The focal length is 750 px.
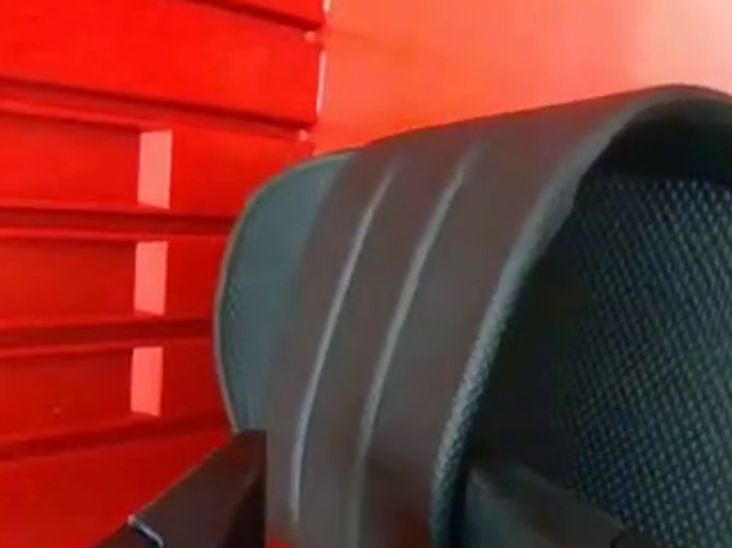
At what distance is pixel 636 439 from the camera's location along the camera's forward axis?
0.13 m

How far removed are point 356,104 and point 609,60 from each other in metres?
0.08

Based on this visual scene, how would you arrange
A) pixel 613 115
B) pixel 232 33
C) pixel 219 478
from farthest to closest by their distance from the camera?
1. pixel 232 33
2. pixel 613 115
3. pixel 219 478

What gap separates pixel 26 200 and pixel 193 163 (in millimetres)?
52

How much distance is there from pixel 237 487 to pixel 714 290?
3.58 inches

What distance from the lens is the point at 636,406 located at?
133 mm

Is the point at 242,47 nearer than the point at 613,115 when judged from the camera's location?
No

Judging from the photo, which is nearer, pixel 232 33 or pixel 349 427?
pixel 349 427

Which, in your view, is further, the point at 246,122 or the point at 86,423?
the point at 246,122

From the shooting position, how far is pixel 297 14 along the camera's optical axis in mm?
246

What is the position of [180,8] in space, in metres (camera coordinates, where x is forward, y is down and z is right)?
(0.216, -0.077, -0.054)

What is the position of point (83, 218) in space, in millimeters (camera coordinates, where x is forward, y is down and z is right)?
(200, -15, -78)

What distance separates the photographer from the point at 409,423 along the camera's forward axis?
0.10 m

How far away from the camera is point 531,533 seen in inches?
2.91

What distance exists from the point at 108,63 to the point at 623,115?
0.15 m

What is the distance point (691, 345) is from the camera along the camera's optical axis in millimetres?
131

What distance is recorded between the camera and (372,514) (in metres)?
0.11

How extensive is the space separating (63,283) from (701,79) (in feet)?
0.55

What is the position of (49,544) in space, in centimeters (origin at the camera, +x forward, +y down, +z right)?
(19.5, 7.6, -8.9)

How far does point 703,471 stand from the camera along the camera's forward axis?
0.13 meters

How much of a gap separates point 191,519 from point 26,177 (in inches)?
5.82

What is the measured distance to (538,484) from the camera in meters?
0.08

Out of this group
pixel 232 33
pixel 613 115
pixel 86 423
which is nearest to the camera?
pixel 613 115
